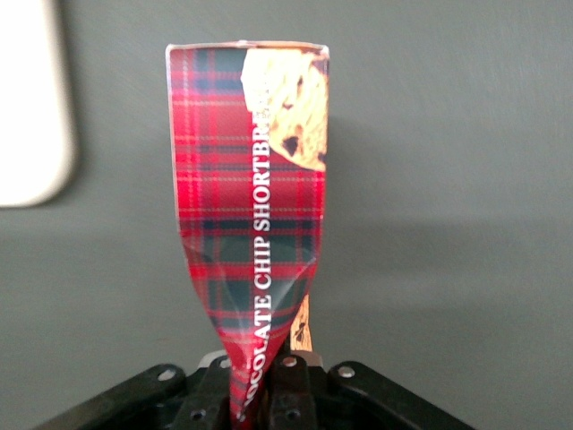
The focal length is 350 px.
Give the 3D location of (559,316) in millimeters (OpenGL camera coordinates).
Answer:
(165, -59, -211)

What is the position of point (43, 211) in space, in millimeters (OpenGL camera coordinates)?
(-130, 4, -183)

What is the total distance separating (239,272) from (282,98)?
4.2 cm

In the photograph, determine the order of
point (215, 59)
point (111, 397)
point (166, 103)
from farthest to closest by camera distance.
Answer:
1. point (166, 103)
2. point (111, 397)
3. point (215, 59)

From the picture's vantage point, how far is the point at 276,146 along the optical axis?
0.262ft

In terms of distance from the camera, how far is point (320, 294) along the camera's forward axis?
0.199 m

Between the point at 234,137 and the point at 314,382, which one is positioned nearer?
the point at 234,137

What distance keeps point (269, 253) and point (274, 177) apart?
18 mm

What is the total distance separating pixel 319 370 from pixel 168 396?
4.9 centimetres

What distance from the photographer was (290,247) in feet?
0.280

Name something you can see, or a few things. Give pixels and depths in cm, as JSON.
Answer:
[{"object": "red cookie box", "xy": [251, 171], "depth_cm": 8.0}, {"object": "tray", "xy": [28, 98], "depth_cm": 17.6}]

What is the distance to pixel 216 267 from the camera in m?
0.084

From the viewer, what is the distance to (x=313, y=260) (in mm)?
87

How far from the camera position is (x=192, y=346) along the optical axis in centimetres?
20.1

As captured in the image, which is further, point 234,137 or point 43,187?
point 43,187

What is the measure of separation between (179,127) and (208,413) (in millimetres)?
69

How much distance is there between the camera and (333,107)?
0.180 metres

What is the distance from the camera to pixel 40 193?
0.182 metres
